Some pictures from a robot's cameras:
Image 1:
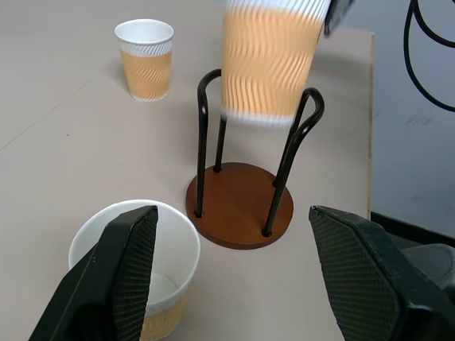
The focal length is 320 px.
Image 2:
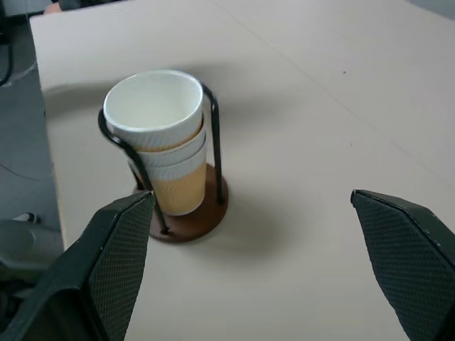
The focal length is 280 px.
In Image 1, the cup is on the left.
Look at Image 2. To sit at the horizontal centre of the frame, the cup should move right.
